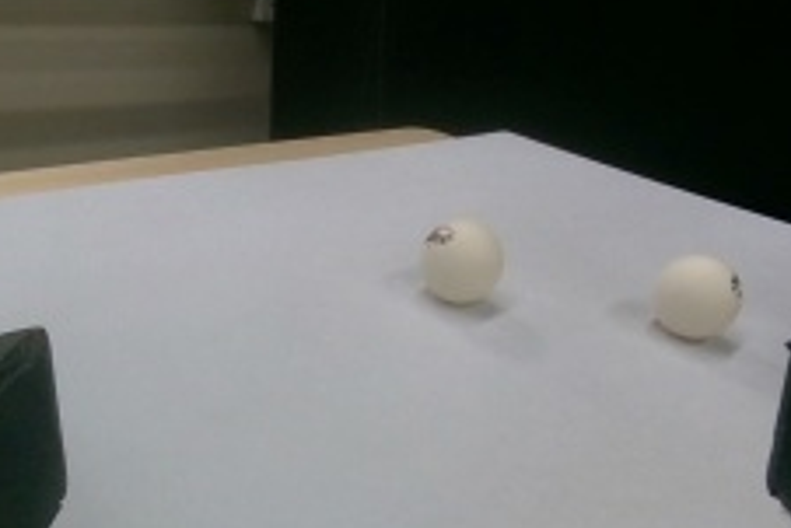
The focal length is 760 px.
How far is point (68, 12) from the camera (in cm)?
149.6
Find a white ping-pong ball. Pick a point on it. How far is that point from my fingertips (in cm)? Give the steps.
Where the fingertips would meet: pixel (404, 358), depth ≈ 11.4 cm
White ping-pong ball: pixel (698, 291), depth ≈ 34.6 cm
Forward = object depth - fingertip depth = 34.6 - 11.4 = 23.2 cm
Right of the fingertips ≈ 15.4 cm
Down from the fingertips ≈ -1.5 cm
Distance = √(forward² + right² + down²) = √(23.2² + 15.4² + (-1.5)²) = 27.9 cm
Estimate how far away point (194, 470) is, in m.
0.241
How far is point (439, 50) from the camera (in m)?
1.259
